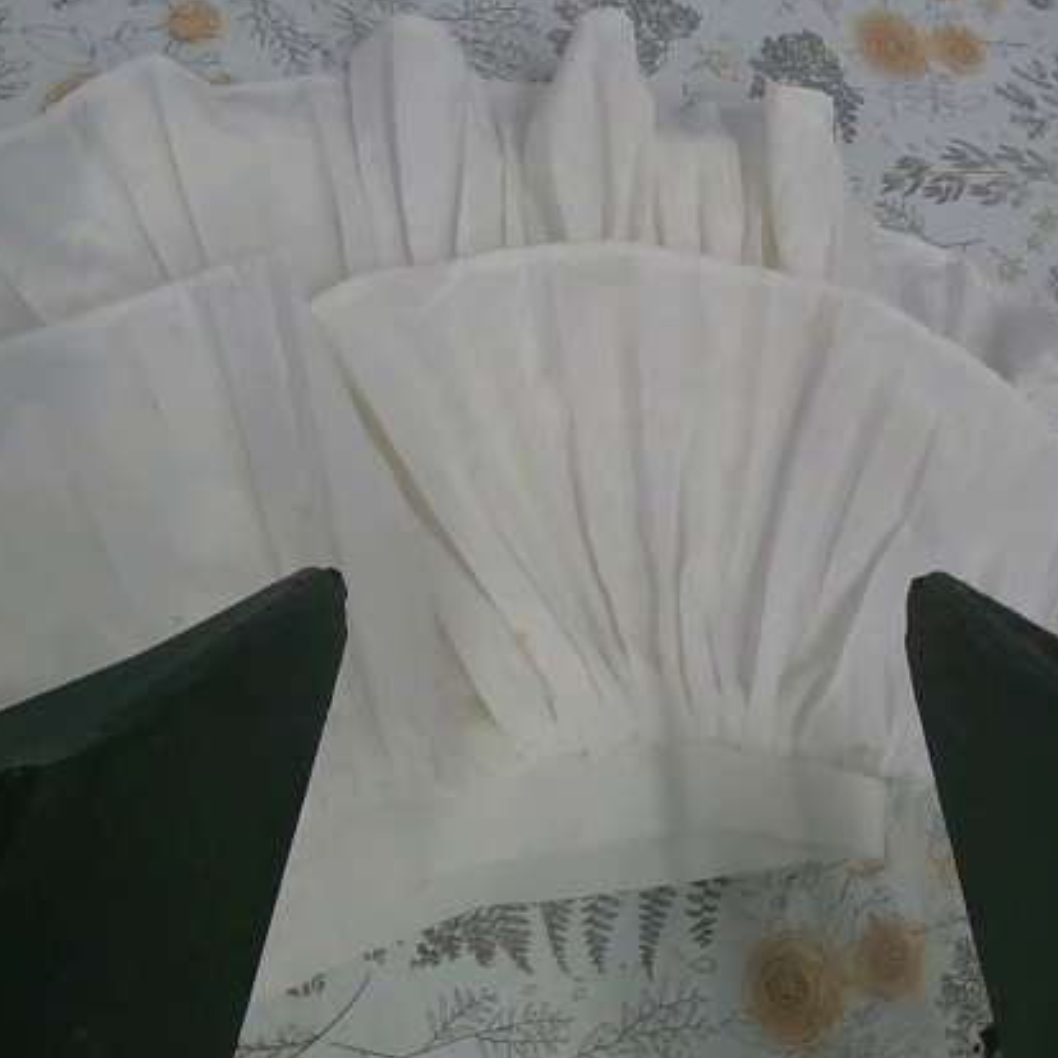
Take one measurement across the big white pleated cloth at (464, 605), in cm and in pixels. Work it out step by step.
Actual size ≈ 27.8 cm
Opposite edges: (438, 124), (481, 902)
Size in pixels = √((481 − 438)² + (902 − 124)²) = 779 px
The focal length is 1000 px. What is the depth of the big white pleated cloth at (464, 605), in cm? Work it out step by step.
Depth = focal length × actual size / size in pixels = 1000 × 27.8 / 779 = 35.7 cm
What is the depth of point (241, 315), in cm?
32.1
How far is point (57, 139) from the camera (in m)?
0.353
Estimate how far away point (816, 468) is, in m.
0.374
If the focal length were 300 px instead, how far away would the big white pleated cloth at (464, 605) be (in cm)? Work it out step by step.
Depth = focal length × actual size / size in pixels = 300 × 27.8 / 779 = 10.7 cm
